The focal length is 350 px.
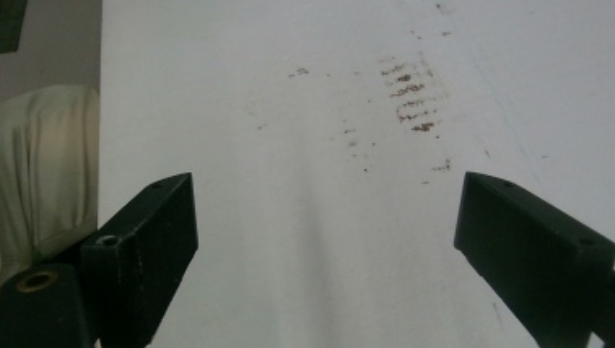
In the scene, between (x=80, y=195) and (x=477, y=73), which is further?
(x=80, y=195)

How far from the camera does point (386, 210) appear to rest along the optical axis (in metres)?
0.234

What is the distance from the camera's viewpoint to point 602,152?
0.823 feet

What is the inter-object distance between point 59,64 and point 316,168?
3.882 ft

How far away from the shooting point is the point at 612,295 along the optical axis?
0.068m

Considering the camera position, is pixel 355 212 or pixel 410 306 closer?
pixel 410 306

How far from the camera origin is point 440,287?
0.215 metres

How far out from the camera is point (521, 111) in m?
0.264

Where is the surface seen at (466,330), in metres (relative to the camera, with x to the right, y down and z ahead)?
(0.091, 0.090, 0.205)

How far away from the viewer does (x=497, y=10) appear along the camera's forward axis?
0.997 ft

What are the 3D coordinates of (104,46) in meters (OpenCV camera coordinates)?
(-0.172, -0.108, 0.291)

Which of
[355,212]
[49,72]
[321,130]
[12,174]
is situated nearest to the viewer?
[355,212]

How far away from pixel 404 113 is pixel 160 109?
7.24 inches

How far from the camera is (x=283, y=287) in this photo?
0.704 ft

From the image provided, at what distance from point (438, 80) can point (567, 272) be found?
231 mm

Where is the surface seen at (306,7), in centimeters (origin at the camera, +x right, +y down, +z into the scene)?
(-0.1, -14.5, 30.6)

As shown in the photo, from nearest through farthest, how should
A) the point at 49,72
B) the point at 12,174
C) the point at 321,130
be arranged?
the point at 321,130, the point at 12,174, the point at 49,72

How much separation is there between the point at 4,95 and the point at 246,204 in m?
1.205

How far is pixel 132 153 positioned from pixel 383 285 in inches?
7.65

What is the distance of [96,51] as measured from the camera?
108.2cm

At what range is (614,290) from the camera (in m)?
0.067

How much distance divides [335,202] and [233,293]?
0.086 meters

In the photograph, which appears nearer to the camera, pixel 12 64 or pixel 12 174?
pixel 12 174
